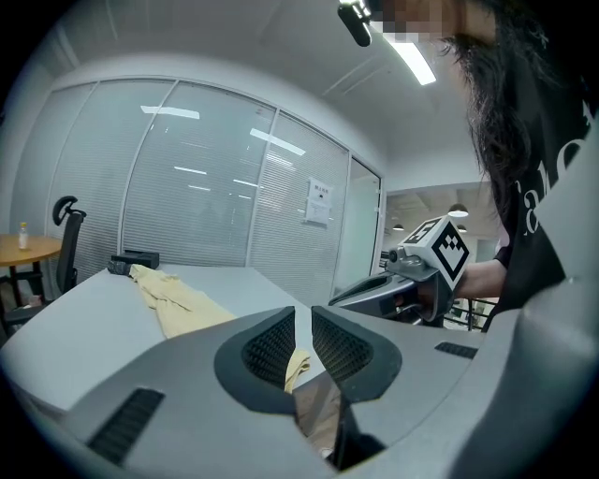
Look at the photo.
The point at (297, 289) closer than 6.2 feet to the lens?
Yes
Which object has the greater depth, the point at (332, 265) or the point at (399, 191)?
The point at (399, 191)
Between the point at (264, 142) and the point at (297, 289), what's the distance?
Approximately 5.0 feet
